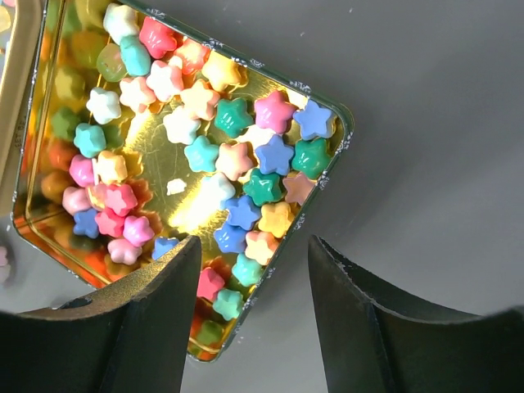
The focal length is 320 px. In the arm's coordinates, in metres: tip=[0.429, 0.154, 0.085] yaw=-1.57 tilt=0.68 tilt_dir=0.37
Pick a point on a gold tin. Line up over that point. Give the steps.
Gold tin: pixel (74, 33)
Spot straight below the gripper: (277, 214)
Gap right in the picture ≈ -0.125 m
Gap up in the picture ≈ 0.105 m
Picture right, in the arm's axes = (cos(yaw), sin(yaw)) = (cos(-1.57), sin(-1.57)) = (0.001, -1.000)
Picture up, in the arm's axes = (-sin(yaw), cos(yaw)) = (1.000, 0.001)
Move = gap right * picture right + gap up * picture up = -0.125 * (0.001, -1.000) + 0.105 * (1.000, 0.001) = (0.105, 0.125) m
New position = tip + move = (0.429, 0.154) + (0.105, 0.125) = (0.534, 0.279) m
Distance to move = sqrt(0.105^2 + 0.125^2) = 0.163 m
Lined up to begin with (within 0.02 m)? 0.163 >= 0.02, so no
